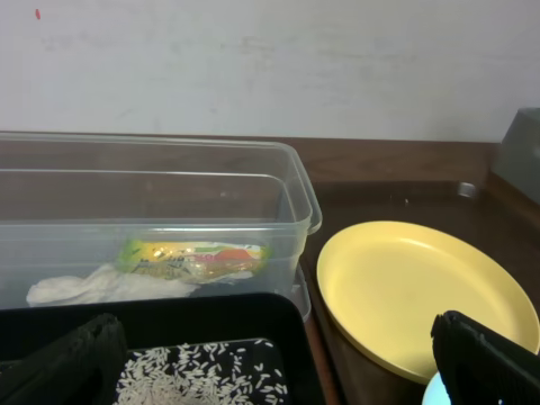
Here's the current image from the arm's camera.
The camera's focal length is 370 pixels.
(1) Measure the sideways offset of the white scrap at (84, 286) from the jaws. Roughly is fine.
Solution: left 14 cm
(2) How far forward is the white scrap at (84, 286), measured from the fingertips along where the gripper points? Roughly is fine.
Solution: 15 cm
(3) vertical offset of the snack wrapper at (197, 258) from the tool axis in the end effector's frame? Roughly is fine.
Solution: down 10 cm
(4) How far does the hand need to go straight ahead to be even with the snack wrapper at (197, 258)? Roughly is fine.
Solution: 18 cm
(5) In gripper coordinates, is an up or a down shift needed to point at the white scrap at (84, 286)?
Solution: down
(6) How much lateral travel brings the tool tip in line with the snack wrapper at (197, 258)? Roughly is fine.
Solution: left 6 cm
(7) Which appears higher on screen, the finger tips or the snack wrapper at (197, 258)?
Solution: the snack wrapper at (197, 258)
